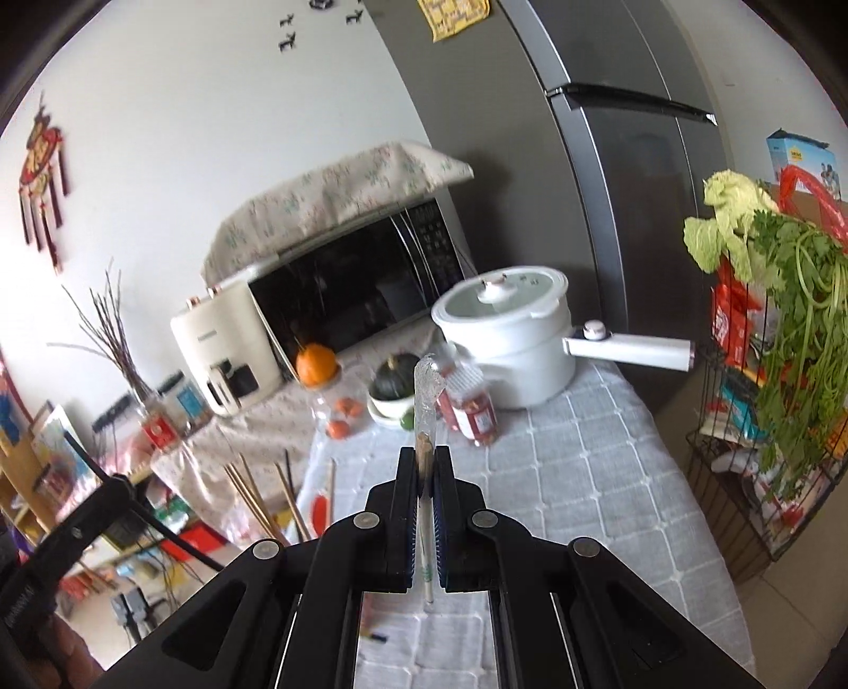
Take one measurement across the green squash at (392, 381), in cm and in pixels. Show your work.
Actual size ≈ 8.6 cm
Endpoints: (390, 400), (396, 354)
Apparent size = √((396 - 390)² + (400 - 354)²) = 46 px
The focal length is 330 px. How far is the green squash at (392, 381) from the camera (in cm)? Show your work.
Depth = focal length × actual size / apparent size = 330 × 8.6 / 46 = 61.7 cm
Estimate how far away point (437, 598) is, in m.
0.314
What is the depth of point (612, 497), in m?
0.337
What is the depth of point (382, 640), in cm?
28.0
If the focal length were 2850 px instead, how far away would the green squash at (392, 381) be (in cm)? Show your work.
Depth = focal length × actual size / apparent size = 2850 × 8.6 / 46 = 532.8 cm
